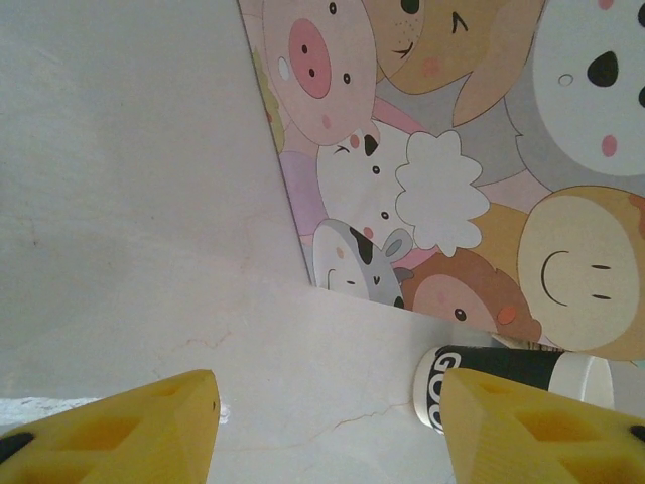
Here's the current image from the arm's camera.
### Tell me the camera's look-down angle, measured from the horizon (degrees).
Around 47 degrees

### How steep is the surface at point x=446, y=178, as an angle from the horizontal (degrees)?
Around 89 degrees

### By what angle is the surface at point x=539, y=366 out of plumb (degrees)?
Around 8 degrees

